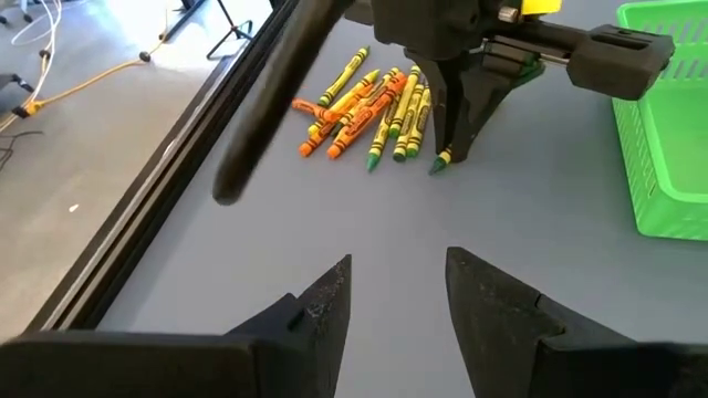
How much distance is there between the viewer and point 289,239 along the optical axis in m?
0.25

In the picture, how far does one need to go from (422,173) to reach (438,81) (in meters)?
0.07

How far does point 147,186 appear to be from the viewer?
11.36 inches

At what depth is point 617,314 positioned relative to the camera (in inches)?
7.16

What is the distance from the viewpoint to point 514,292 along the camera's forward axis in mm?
73

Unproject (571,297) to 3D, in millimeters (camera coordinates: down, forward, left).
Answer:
(51, 191, -115)

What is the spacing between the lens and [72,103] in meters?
2.21

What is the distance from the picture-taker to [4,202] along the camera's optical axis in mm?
1795

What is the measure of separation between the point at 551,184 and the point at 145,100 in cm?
232.0

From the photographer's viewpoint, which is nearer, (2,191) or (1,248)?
(1,248)

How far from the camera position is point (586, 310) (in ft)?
0.61

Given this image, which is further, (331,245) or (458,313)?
(331,245)

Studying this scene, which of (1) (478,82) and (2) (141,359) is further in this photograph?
(1) (478,82)

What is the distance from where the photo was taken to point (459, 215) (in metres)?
0.23

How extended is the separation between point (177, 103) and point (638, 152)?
2144 mm

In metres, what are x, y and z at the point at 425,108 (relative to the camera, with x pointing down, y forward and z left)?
(-0.075, 0.285, -0.054)

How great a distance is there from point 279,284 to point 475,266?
171mm

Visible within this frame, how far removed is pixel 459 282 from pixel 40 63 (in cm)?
364.4

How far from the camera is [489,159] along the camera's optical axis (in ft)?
0.83

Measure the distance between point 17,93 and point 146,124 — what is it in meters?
1.35

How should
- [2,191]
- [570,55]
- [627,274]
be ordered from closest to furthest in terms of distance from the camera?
[570,55], [627,274], [2,191]

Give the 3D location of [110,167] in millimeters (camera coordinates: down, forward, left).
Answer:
(-175, 1764, 1230)

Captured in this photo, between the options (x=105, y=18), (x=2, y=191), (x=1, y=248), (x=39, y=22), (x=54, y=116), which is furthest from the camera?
(x=39, y=22)
